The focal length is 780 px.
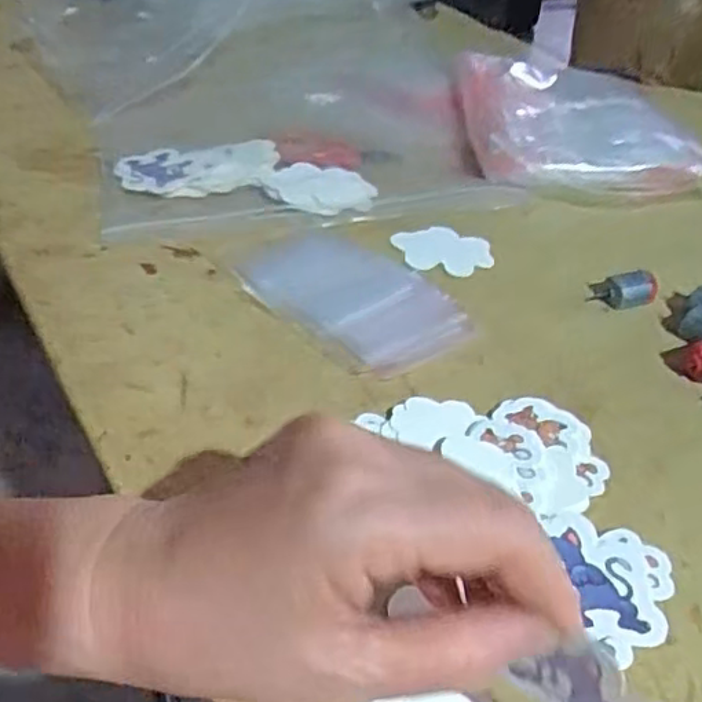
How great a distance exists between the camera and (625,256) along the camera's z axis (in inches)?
20.44

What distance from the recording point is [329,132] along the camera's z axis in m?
0.621

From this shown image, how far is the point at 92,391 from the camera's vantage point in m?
0.378

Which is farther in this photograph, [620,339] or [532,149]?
[532,149]

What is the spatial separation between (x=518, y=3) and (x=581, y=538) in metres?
0.801

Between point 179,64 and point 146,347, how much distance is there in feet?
1.115

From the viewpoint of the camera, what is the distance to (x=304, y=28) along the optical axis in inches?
29.09

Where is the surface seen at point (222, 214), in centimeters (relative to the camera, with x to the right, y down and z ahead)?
(-8.5, -9.0, 51.4)

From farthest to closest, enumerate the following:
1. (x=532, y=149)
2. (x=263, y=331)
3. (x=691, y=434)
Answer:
(x=532, y=149) → (x=263, y=331) → (x=691, y=434)

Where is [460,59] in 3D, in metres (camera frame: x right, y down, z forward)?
(0.091, -0.242, 0.663)

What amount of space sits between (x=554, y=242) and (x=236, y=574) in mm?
382

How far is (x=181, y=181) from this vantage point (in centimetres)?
53.3

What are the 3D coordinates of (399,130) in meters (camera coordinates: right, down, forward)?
(0.038, -0.171, 0.615)

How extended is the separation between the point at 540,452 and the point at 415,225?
21.1cm

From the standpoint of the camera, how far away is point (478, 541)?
0.189 m

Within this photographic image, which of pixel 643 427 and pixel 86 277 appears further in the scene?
pixel 86 277

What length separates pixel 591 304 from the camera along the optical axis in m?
0.464

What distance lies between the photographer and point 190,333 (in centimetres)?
41.7

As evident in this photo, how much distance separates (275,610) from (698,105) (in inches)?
28.08

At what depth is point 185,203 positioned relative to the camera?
52.2cm

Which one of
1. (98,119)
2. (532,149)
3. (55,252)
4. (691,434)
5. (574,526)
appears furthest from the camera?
(98,119)

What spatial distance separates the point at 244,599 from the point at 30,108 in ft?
1.955
